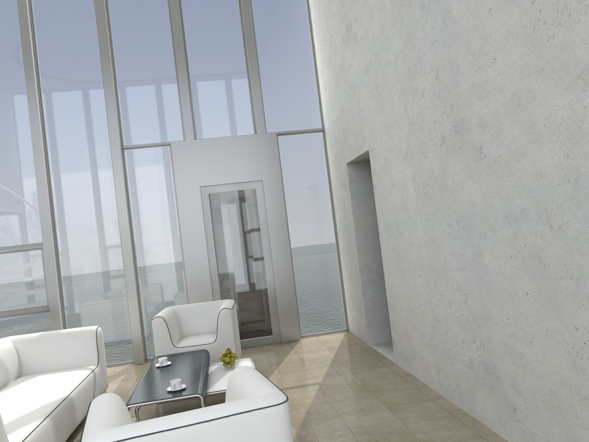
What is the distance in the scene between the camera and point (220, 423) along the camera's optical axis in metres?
2.00

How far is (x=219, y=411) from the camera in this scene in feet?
6.65

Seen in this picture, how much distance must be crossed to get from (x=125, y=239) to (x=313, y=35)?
11.9ft

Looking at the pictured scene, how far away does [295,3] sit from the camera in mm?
6862

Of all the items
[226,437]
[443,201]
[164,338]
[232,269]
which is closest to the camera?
[226,437]

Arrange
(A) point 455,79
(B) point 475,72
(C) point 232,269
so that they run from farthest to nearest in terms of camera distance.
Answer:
(C) point 232,269
(A) point 455,79
(B) point 475,72

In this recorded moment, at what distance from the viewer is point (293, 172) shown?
6758 millimetres

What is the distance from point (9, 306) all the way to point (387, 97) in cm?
509

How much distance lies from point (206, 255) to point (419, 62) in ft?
12.4

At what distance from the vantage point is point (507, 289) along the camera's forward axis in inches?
111

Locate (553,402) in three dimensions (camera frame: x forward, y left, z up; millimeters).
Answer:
(2538, -1286, -900)

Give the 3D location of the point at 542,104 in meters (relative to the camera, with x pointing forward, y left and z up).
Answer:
(2.36, -1.15, 0.54)

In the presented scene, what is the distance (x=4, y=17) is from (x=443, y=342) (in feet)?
20.8

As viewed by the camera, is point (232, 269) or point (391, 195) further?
point (232, 269)

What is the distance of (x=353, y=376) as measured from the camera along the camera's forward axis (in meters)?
4.68

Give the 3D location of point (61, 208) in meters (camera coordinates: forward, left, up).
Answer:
(6.33, 2.89, 0.15)

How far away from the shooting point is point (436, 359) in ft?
12.9

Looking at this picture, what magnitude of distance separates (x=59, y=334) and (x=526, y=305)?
13.5ft

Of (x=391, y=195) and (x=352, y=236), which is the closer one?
(x=391, y=195)

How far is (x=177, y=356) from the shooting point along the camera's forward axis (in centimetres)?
462

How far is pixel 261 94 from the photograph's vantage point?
6.74m

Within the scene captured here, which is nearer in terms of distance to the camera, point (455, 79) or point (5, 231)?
point (455, 79)

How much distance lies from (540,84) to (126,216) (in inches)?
202
